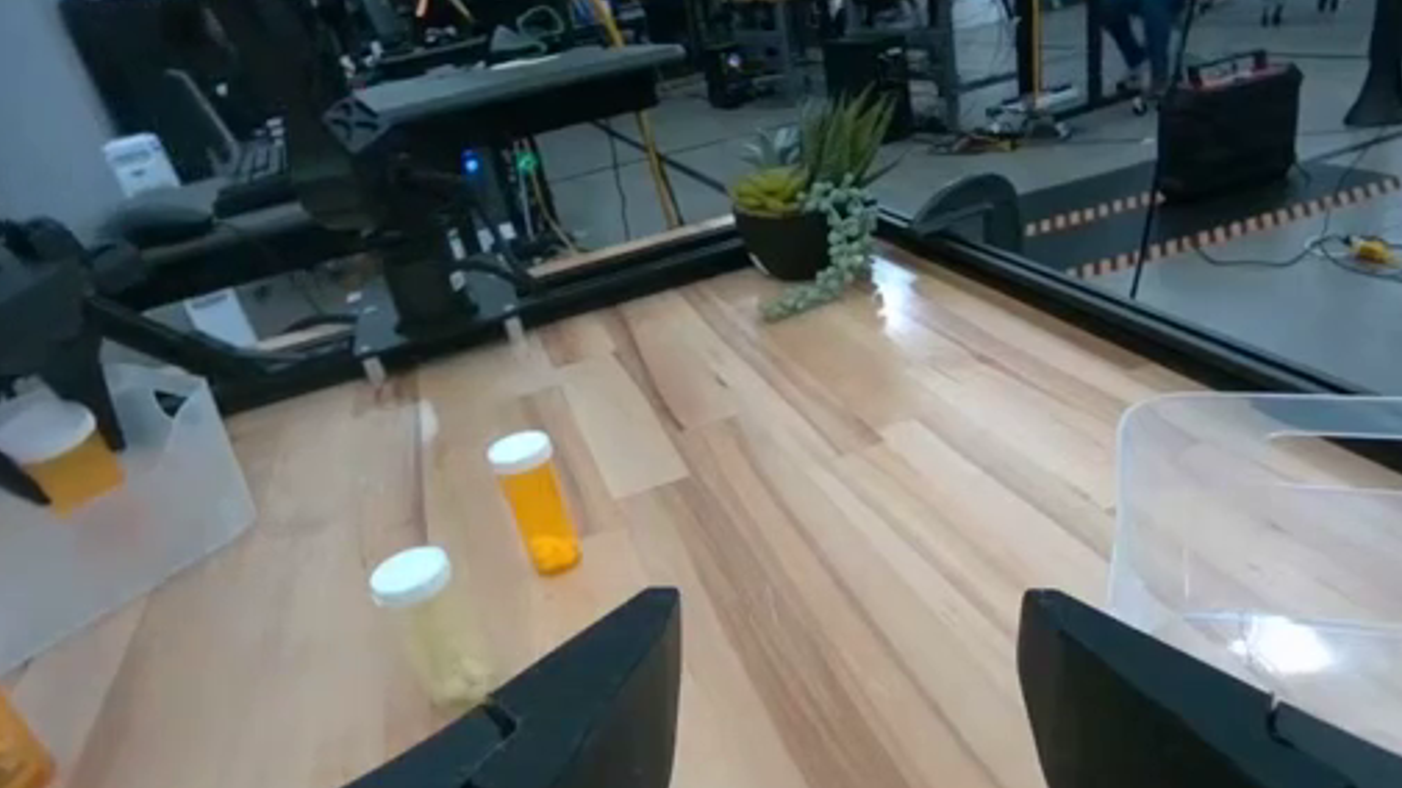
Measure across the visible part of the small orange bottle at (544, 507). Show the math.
Actual size ≈ 6.5 cm
Opposite edges: (514, 436), (569, 567)
Size in the image = √((569 - 514)² + (567 - 436)²) = 142 px
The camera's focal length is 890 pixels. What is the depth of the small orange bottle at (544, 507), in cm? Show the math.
Distance = focal length × actual size / size in the image = 890 × 6.5 / 142 = 40.7 cm
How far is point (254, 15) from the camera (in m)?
0.548
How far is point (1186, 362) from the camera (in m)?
0.468
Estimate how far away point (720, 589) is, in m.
0.371
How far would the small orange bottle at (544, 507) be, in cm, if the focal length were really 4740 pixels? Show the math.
Distance = focal length × actual size / size in the image = 4740 × 6.5 / 142 = 217.0 cm
